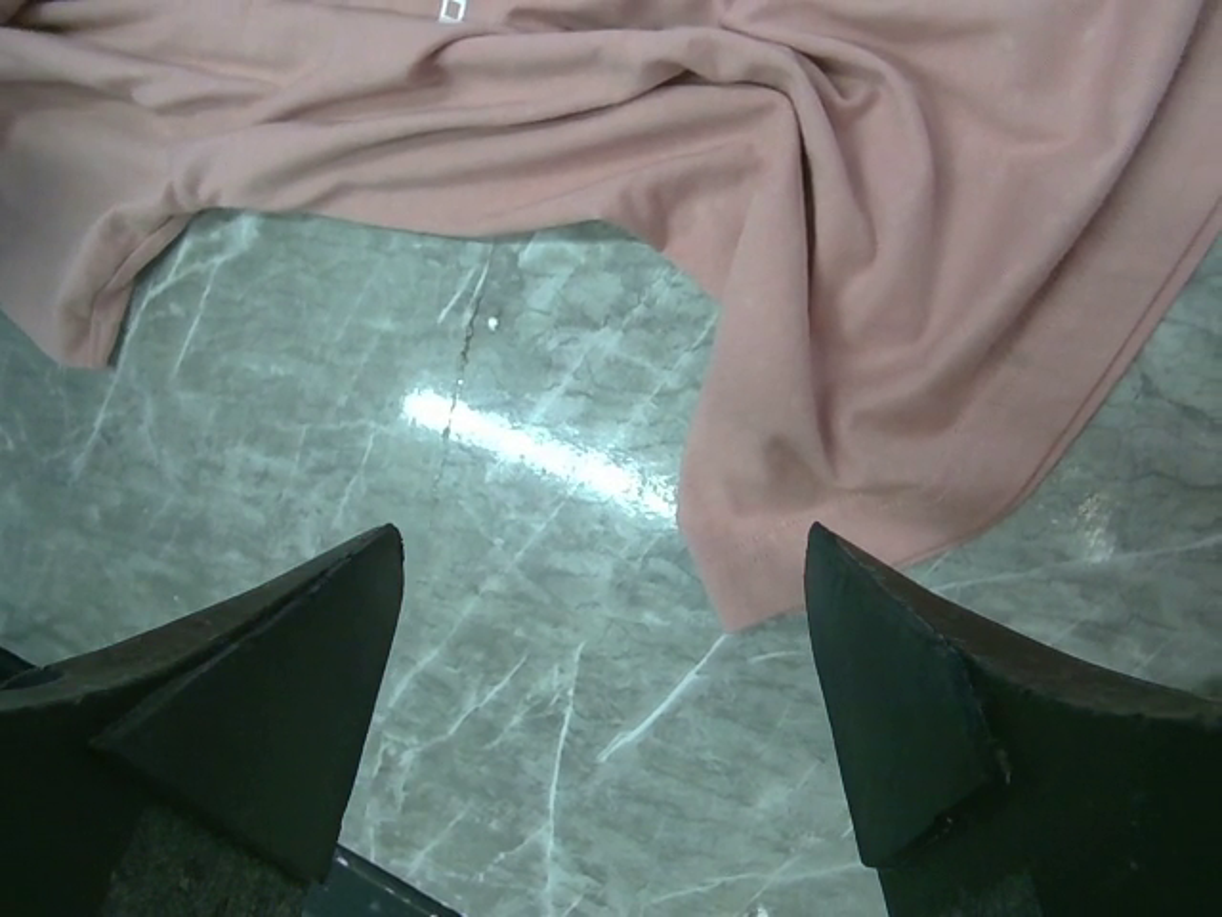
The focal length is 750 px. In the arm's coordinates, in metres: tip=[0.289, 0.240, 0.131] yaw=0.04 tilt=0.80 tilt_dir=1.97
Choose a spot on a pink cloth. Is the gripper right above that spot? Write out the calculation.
Pink cloth: pixel (940, 205)
Spot straight below the gripper: (731, 466)
Offset right in the image ~ 0.062 m
Offset up in the image ~ 0.083 m
Image right, in the arm's axes = (cos(yaw), sin(yaw)) = (cos(0.04), sin(0.04)) = (0.999, 0.040)
Image up, in the arm's axes = (-sin(yaw), cos(yaw)) = (-0.040, 0.999)
Move = offset right * image right + offset up * image up = 0.062 * (0.999, 0.040) + 0.083 * (-0.040, 0.999) = (0.059, 0.085) m
New position = tip + move = (0.289, 0.240) + (0.059, 0.085) = (0.348, 0.325) m
Distance to move = sqrt(0.059**2 + 0.085**2) = 0.103 m
Lined up (within 0.02 m)? 0.103 >= 0.02, so no
